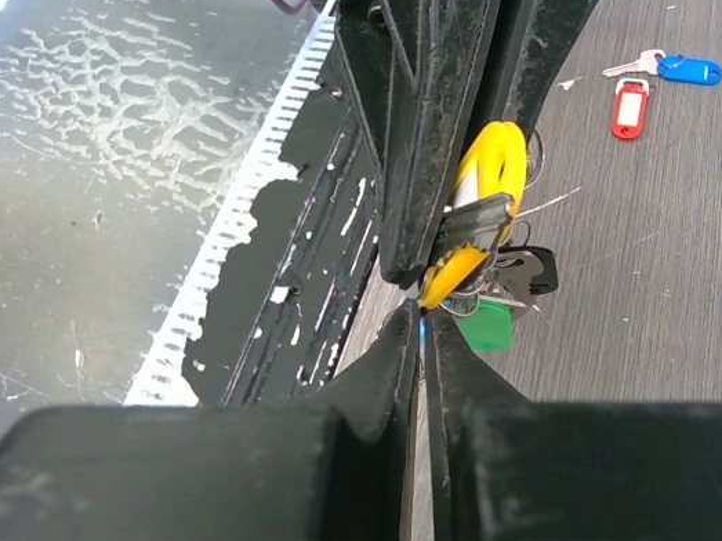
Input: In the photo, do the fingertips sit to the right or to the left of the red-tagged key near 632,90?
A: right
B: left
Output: B
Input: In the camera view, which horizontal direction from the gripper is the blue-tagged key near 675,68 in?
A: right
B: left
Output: A
